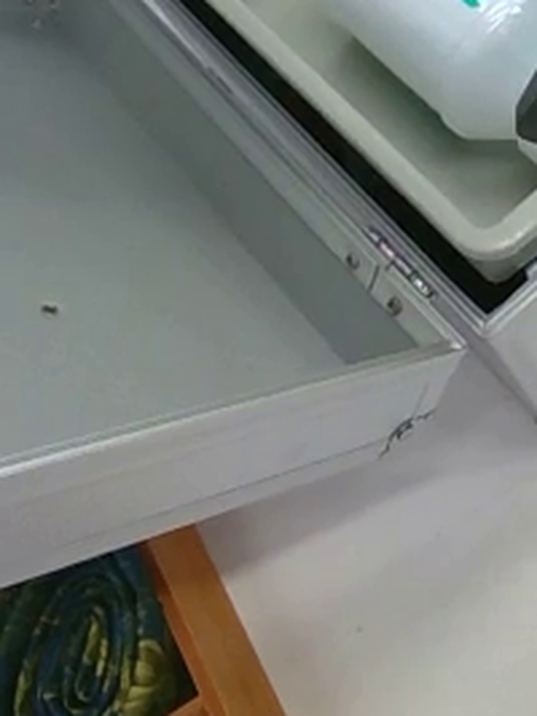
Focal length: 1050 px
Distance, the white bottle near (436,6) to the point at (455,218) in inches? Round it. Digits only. 2
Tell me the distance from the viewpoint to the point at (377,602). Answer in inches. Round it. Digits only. 15
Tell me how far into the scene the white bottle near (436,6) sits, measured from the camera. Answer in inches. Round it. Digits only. 11
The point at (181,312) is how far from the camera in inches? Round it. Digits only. 13
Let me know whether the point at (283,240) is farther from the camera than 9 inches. Yep
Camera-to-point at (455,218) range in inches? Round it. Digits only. 10
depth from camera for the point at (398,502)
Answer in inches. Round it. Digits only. 16
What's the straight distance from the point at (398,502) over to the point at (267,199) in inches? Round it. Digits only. 5
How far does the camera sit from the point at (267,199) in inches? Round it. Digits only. 13
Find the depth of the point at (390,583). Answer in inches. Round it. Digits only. 15
